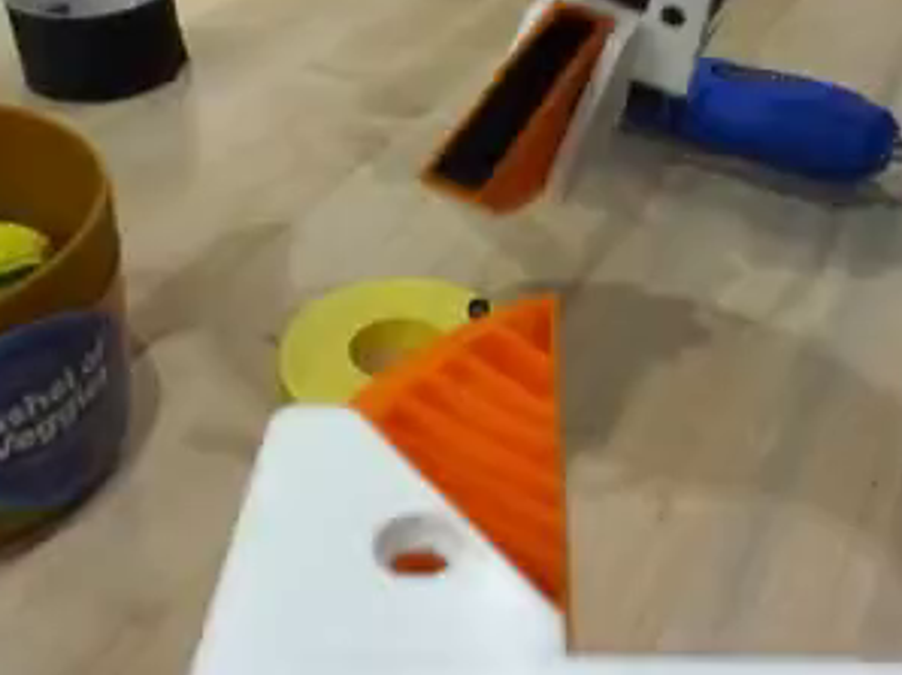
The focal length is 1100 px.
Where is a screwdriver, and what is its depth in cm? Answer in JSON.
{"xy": [794, 119], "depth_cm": 53.4}
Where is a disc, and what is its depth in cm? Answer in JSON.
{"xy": [379, 334], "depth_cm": 42.8}
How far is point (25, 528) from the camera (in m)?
0.352
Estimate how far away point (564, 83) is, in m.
0.342
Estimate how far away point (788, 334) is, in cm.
45.5
